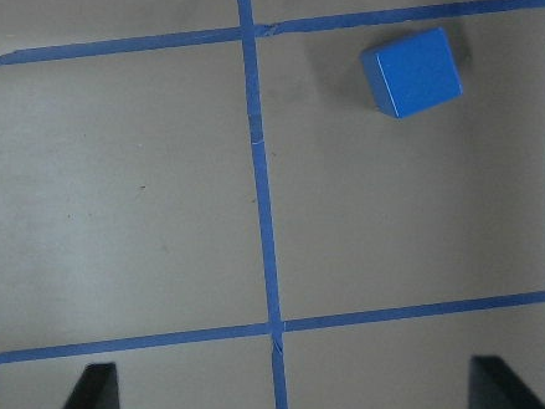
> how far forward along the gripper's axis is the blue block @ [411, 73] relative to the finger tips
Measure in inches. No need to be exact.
10 inches
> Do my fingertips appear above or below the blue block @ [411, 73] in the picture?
below
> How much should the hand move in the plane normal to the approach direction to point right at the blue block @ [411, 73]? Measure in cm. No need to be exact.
10 centimeters to the right and 9 centimeters up
